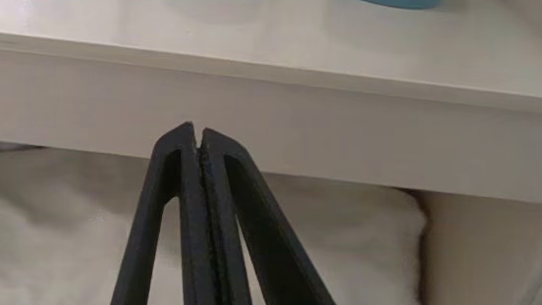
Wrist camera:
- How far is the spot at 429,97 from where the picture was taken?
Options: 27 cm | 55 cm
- 55 cm
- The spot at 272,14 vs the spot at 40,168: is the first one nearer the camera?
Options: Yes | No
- Yes
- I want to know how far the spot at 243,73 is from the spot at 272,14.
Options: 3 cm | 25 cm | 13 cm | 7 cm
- 13 cm
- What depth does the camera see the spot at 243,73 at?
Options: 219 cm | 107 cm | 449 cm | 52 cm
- 52 cm
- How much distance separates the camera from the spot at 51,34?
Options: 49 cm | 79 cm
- 49 cm
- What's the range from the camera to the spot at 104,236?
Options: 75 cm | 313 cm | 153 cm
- 75 cm
